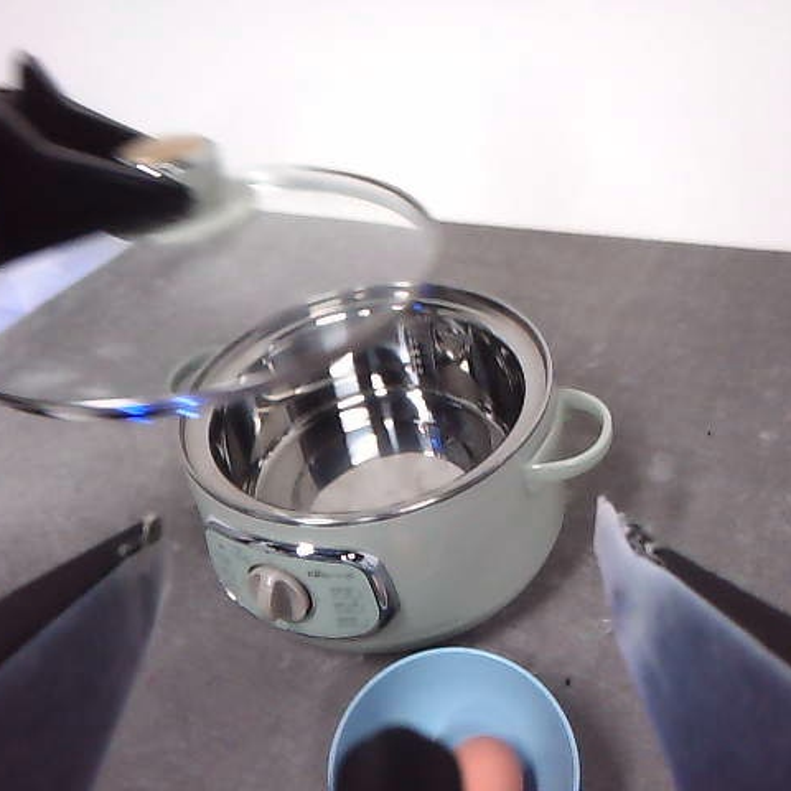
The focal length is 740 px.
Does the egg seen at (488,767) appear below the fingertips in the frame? Yes.
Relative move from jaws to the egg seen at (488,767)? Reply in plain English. Should be 5.0 centimeters to the right, 23.3 centimeters down and 16.1 centimeters forward.
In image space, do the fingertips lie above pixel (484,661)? Yes.
